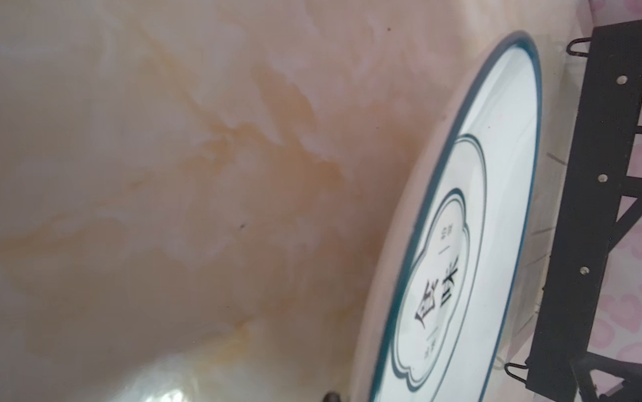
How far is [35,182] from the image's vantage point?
2.77 inches

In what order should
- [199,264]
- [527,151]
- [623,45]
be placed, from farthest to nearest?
[623,45] → [527,151] → [199,264]

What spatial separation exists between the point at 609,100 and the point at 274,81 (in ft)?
1.31

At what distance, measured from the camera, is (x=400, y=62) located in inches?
5.85

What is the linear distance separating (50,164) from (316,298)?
90 millimetres

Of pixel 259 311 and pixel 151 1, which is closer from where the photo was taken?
pixel 151 1

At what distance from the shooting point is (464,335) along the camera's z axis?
195 mm

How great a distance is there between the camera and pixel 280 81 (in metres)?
0.11

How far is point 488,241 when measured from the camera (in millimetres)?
185

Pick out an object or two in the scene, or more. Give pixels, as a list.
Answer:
- black wire dish rack (570, 213)

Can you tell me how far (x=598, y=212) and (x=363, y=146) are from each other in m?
0.34

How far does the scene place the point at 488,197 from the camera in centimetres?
16.6

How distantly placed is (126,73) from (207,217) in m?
0.04

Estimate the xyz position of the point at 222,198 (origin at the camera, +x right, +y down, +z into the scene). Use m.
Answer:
(-0.027, 0.000, 0.098)

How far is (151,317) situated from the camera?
0.09 meters

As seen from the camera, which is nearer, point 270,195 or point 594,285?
point 270,195

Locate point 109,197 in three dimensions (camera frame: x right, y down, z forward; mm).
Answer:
(-47, 0, 79)

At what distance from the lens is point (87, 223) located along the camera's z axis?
0.08m
